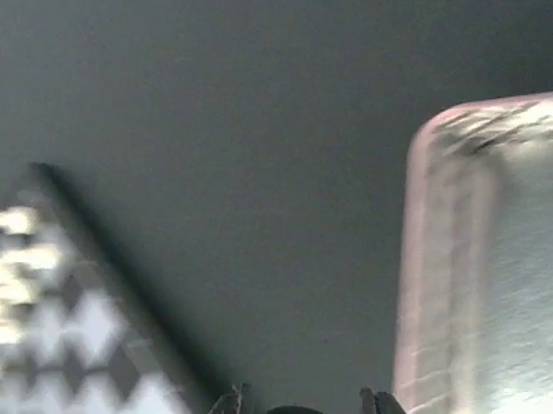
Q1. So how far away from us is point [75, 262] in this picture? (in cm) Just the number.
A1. 30.8

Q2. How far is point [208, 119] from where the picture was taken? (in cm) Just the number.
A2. 27.8

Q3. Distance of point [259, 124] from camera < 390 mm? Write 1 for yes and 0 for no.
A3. 1

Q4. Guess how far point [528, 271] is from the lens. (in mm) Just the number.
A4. 177

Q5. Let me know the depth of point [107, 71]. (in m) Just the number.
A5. 0.334

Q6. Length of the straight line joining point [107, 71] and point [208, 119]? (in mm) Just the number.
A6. 96

